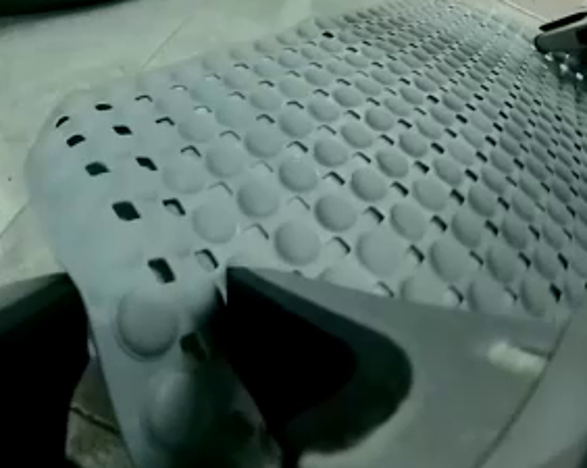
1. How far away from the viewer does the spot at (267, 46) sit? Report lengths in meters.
0.230
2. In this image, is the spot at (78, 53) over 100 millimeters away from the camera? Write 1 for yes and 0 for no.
1
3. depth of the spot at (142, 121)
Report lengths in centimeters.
15.1
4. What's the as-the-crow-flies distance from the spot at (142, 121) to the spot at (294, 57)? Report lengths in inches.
5.5
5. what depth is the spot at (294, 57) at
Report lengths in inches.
9.1
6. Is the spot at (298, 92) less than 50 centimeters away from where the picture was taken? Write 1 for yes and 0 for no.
1
